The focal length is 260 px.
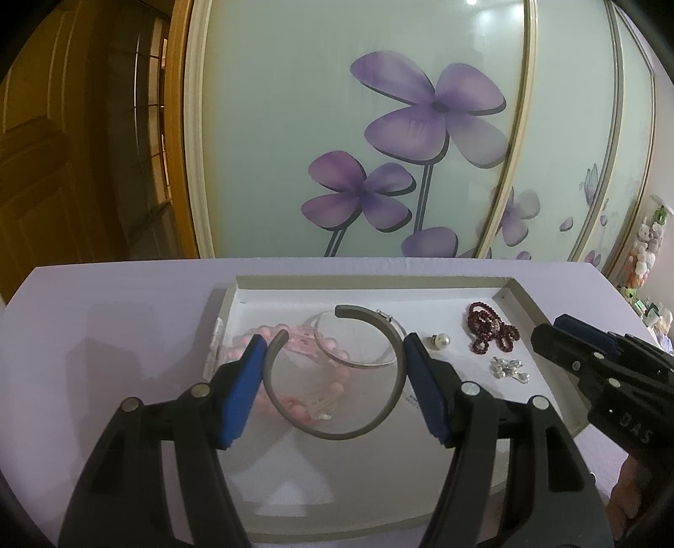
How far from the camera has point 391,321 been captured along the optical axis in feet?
0.709

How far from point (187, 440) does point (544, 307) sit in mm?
375

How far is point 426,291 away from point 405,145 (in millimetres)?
436

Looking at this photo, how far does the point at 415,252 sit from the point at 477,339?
1.806ft

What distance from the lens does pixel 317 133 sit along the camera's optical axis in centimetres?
49.3

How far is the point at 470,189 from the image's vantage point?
0.623 metres

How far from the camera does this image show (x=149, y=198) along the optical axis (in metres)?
1.816

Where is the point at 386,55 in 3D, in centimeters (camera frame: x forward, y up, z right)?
(39.2, 46.4, 10.5)

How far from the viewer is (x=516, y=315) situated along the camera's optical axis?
233 mm

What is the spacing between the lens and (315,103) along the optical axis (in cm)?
45.0

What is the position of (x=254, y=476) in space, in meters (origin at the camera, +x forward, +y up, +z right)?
(0.107, -0.113, -0.046)

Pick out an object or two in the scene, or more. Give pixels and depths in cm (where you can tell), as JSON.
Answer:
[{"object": "pink bead bracelet", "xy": [303, 342]}, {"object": "thin silver bangle", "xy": [354, 363]}, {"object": "white tray", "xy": [371, 281], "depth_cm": 23.1}, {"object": "grey open cuff bangle", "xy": [337, 432]}]

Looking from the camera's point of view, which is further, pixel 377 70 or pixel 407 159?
pixel 407 159

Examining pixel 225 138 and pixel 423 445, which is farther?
pixel 225 138

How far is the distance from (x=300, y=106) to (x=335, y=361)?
0.497 meters

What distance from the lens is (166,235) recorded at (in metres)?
1.778

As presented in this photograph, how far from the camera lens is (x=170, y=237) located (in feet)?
5.770

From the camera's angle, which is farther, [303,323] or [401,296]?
[401,296]
